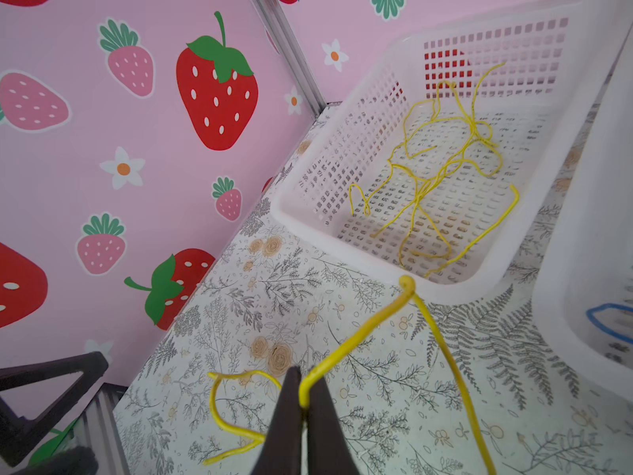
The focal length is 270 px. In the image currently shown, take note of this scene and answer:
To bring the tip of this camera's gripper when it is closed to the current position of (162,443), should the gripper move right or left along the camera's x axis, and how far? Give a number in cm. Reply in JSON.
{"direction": "left", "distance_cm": 21.0}

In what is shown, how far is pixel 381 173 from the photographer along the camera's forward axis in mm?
427

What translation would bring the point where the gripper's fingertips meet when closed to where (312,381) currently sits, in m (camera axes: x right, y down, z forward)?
(0.004, -0.006, -0.011)

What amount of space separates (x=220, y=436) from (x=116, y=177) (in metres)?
0.396

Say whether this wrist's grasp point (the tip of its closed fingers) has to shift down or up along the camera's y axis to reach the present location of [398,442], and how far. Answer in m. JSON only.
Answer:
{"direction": "down", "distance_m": 0.127}

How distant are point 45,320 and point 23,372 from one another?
1.053ft

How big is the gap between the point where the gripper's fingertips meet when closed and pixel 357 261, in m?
0.154

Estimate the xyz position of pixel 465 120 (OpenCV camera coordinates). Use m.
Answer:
(0.218, -0.161, 0.396)

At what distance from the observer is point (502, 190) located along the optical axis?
31.8 cm

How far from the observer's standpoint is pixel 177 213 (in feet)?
1.659

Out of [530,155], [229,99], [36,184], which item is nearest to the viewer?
[530,155]

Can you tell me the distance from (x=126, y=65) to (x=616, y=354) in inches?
25.53

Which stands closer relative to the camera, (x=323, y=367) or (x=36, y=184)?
(x=323, y=367)

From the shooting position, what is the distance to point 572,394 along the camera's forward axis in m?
0.217

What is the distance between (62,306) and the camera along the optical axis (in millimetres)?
411

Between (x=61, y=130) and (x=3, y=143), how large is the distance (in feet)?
0.206

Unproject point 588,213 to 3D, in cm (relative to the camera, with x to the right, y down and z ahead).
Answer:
(17.5, -1.5, 17.8)

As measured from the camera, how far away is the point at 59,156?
36.7 cm

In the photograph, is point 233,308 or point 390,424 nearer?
point 390,424

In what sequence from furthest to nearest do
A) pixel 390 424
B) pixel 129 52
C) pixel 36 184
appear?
pixel 129 52 → pixel 36 184 → pixel 390 424

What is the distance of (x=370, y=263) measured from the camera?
0.763 ft

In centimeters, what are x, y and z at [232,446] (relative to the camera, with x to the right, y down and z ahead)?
(-10.2, 23.3, 31.9)

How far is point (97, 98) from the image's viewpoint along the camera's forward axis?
382 millimetres

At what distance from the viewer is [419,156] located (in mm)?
405

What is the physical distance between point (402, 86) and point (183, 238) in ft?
1.577

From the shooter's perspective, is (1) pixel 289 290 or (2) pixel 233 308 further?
(2) pixel 233 308

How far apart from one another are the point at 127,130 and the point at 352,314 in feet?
1.449
